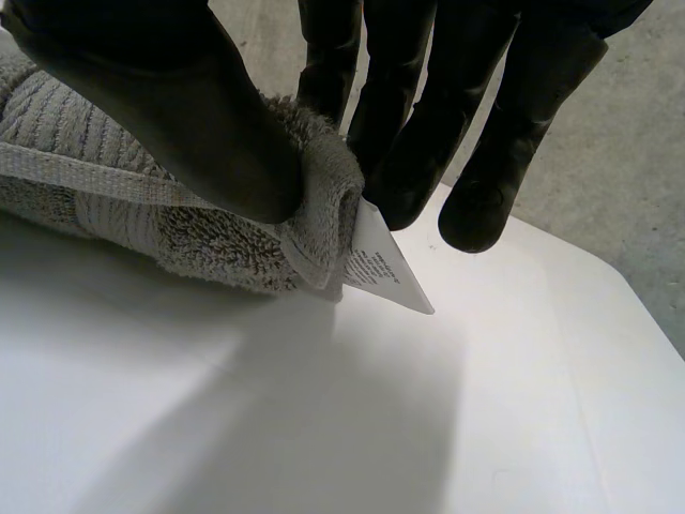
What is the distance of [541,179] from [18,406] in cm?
63.5

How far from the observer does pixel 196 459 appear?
0.412 ft

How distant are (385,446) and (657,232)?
0.601 meters

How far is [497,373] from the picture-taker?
0.228 m

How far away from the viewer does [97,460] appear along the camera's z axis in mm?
115

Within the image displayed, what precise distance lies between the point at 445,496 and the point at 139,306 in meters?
0.135

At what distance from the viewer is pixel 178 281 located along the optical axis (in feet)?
0.618

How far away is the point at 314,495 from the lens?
0.428 ft

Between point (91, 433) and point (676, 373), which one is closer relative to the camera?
point (91, 433)

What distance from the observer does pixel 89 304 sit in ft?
0.515

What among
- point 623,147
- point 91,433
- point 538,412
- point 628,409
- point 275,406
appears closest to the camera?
point 91,433

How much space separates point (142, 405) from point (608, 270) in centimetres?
60.7

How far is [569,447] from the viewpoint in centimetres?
20.0

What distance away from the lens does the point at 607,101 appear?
0.546 m

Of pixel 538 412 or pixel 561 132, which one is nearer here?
pixel 538 412

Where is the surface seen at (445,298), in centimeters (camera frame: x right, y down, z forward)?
(7.1, 3.0, 28.0)

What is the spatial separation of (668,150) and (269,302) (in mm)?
593

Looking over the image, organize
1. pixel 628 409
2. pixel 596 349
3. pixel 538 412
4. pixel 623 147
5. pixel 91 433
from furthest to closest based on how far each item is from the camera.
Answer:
pixel 623 147
pixel 596 349
pixel 628 409
pixel 538 412
pixel 91 433

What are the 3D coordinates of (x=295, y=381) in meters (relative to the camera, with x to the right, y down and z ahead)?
(-0.017, 0.051, 0.167)

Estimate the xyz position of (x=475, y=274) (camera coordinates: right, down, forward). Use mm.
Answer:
(109, 17, 336)

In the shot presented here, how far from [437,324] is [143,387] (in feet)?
0.532

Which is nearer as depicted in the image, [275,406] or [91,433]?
[91,433]

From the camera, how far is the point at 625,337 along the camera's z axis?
361 mm
